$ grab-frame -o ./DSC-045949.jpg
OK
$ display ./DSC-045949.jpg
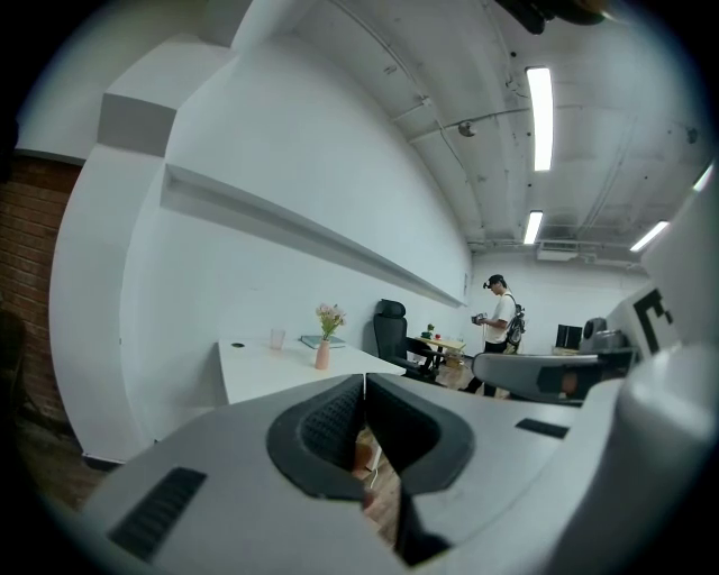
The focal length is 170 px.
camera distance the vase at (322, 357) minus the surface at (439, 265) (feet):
-5.9
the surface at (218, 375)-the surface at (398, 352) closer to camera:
surface at (218, 375)
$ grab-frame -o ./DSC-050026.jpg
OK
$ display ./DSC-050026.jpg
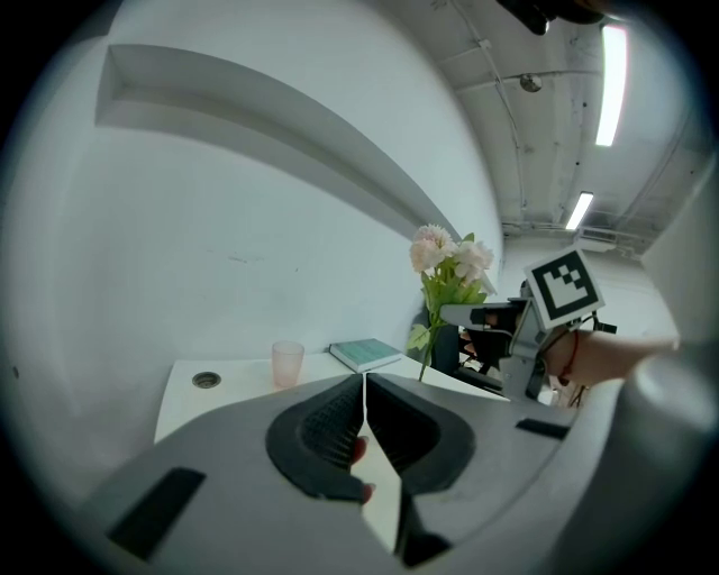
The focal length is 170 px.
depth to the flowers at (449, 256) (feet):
0.7
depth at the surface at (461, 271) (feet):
0.7
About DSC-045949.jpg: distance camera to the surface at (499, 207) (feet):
8.9
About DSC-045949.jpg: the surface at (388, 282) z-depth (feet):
5.9
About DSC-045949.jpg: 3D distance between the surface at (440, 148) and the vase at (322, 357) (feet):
9.0
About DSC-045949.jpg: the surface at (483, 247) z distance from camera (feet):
13.8
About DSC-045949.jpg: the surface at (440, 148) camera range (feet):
5.8
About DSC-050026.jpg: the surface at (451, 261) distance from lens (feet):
0.7
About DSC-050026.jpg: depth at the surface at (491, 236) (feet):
7.0
